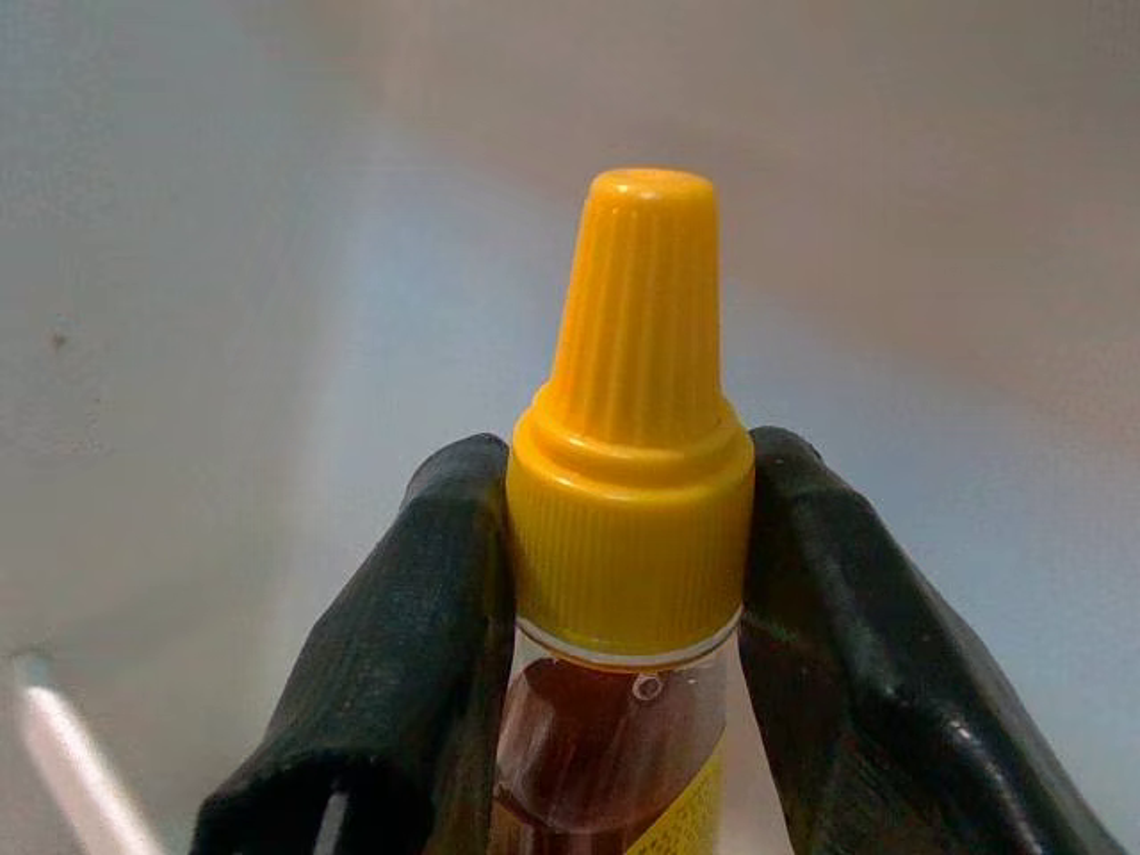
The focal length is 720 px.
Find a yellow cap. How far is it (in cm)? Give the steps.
Position in the image: (631, 449)
Edge pixels: (524, 415), (732, 415)
Apparent span = 732 − 524 = 208 px
Real span ≈ 2.2 cm
Distance = focal length × real span ÷ apparent span = 720 × 2.2 ÷ 208 = 7.6 cm
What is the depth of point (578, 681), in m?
0.080
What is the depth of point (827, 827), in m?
0.065
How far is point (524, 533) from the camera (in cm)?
7.6
